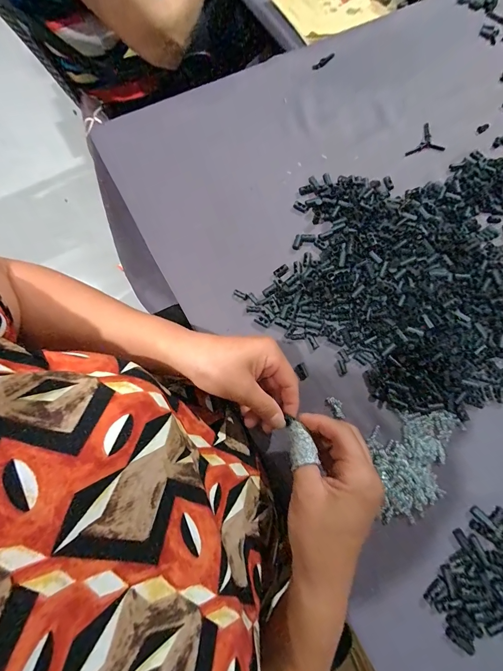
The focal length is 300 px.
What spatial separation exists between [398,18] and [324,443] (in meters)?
0.728

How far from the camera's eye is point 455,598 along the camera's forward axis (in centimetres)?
29.4

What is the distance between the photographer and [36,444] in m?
0.166

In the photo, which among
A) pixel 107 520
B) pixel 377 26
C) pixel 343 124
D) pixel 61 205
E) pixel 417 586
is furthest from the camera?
pixel 61 205

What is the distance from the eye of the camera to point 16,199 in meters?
1.071

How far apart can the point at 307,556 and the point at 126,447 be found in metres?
0.154

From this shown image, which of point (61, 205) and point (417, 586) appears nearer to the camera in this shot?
point (417, 586)

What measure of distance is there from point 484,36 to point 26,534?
87.8cm

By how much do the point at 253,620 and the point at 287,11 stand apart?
85.5cm

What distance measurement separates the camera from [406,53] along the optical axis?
1.576ft

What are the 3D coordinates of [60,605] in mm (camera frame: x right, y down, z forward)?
(-91, 128, 143)

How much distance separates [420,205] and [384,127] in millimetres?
148

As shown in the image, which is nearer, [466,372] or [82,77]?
[466,372]

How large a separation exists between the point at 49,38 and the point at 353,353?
687 mm

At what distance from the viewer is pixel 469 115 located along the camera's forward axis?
0.459m

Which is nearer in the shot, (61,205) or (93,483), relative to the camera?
(93,483)

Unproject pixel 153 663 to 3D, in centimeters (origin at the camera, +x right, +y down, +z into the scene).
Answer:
(-5.1, 17.0, 15.6)

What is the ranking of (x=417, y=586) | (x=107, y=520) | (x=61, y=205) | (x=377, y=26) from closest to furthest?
(x=107, y=520)
(x=417, y=586)
(x=377, y=26)
(x=61, y=205)

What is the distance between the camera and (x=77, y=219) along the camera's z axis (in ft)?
3.436

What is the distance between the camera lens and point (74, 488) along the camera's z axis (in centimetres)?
16.8

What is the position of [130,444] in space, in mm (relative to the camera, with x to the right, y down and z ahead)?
(-78, 71, 194)

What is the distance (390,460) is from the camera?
0.322 meters

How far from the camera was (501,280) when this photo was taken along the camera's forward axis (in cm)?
36.7
